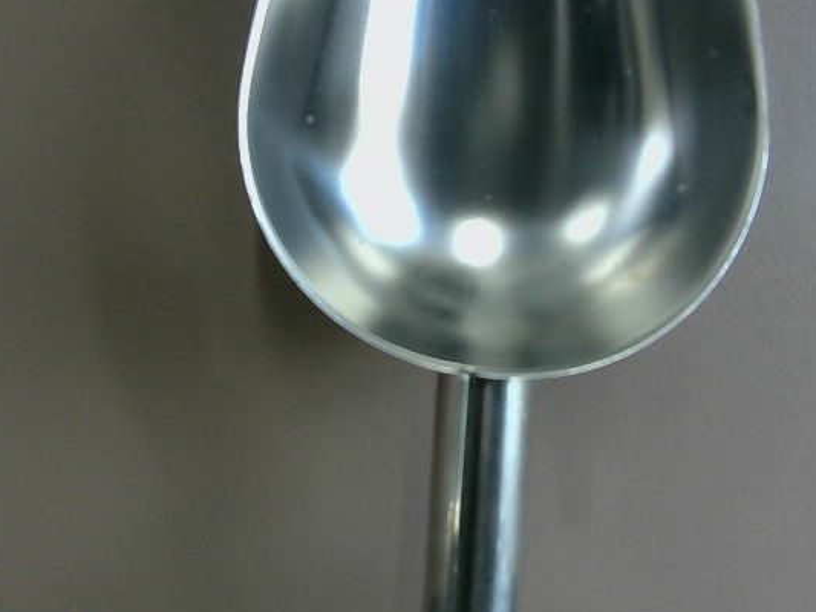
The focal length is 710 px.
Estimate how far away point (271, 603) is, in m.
0.18
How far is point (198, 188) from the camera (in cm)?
17.1
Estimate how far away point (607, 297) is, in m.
0.15
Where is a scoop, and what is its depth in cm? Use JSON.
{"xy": [504, 129], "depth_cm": 15.6}
